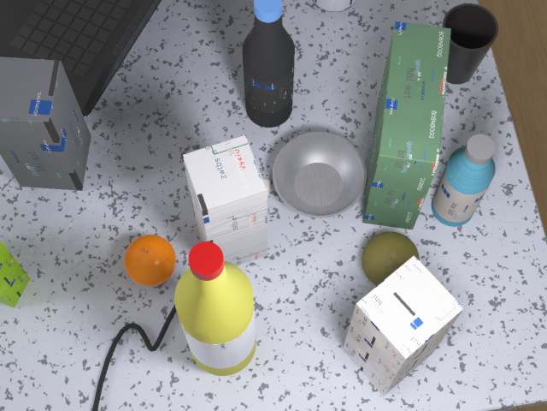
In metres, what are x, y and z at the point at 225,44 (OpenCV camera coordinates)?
(-0.063, -0.210, 1.219)

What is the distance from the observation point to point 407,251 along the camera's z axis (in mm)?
1045

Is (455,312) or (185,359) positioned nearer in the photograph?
(455,312)

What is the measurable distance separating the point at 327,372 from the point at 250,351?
3.80 inches

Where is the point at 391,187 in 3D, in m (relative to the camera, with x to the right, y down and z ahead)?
(0.129, -0.020, 1.015)

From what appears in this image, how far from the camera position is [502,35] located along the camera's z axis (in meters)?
2.187

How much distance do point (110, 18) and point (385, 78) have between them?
40.1 cm

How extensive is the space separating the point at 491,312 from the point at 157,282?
0.388 meters

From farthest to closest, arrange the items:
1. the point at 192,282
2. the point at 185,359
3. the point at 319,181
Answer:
the point at 319,181 → the point at 185,359 → the point at 192,282

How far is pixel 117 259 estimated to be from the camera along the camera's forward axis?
1.107 meters

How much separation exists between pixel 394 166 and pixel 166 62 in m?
0.388

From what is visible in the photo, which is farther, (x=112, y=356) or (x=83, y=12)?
(x=83, y=12)

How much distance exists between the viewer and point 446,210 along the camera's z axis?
1.088m

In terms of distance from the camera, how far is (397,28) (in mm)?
1004

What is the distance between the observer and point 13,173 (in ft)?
3.624

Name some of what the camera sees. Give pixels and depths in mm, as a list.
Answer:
- bottle [216,311]: 858 mm

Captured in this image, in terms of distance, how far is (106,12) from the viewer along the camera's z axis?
48.13 inches

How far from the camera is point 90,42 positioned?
1.207 metres
